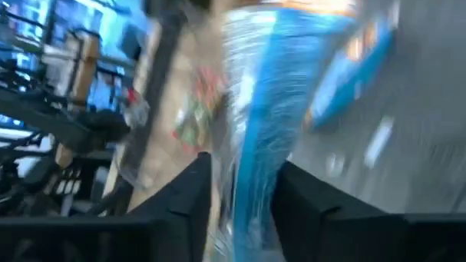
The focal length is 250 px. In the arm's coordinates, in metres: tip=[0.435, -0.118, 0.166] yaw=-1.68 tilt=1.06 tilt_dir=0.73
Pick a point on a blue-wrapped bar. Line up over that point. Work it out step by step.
Blue-wrapped bar: at (248, 162)
Where the gripper would land: (393, 178)
Gap right in the picture: about 0.017 m (measured parallel to the ground, though from here the point appears left of the landing spot)
Gap up in the picture: about -0.001 m
Picture right, in the arm's axes = (cos(yaw), sin(yaw)) = (cos(-1.68), sin(-1.68)) = (-0.109, -0.994)
Picture up, in the arm's axes = (-sin(yaw), cos(yaw)) = (0.994, -0.109)
Move = gap right * picture right + gap up * picture up = 0.017 * (-0.109, -0.994) + (-0.001) * (0.994, -0.109) = (-0.003, -0.017) m
Goal = tip + move = (0.435, -0.118) + (-0.003, -0.017) = (0.432, -0.135) m
Distance to move = sqrt((-0.003)^2 + (-0.017)^2) = 0.017 m
Already lined up (within 0.02 m)? 0.017 < 0.02, so yes
